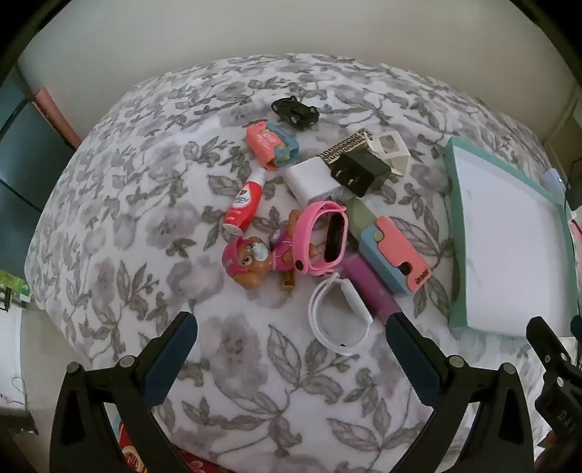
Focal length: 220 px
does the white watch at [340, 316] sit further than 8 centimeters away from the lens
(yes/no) yes
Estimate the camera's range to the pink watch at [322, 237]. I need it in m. 0.206 meters
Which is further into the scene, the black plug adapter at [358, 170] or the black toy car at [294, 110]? the black toy car
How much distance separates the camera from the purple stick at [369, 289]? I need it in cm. 17.7 centimeters
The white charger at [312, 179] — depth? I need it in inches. 7.8 inches
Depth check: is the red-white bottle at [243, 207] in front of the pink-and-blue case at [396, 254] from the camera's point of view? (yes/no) no
